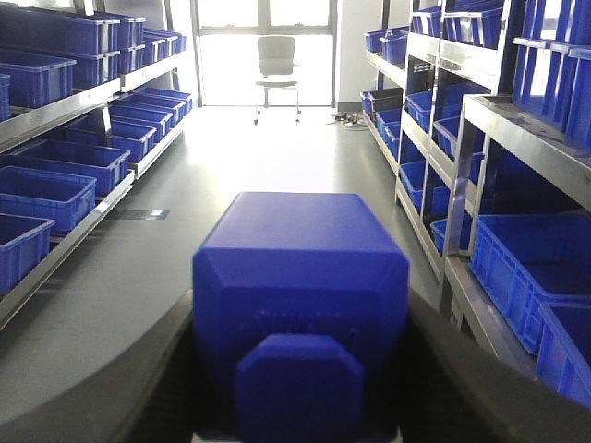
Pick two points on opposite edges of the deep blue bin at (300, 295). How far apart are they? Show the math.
Physical size ≈ 4.5 cm
Opposite edges: (194, 295), (407, 295)
Size in pixels = 407 - 194 = 213 px
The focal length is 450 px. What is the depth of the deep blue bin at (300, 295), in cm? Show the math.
Depth = focal length × physical size / size in pixels = 450 × 4.5 / 213 = 9.5 cm
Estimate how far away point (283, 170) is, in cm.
344.6
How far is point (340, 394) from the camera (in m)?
0.085
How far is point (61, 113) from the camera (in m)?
1.914
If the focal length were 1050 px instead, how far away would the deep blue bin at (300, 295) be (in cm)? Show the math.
Depth = focal length × physical size / size in pixels = 1050 × 4.5 / 213 = 22.2 cm
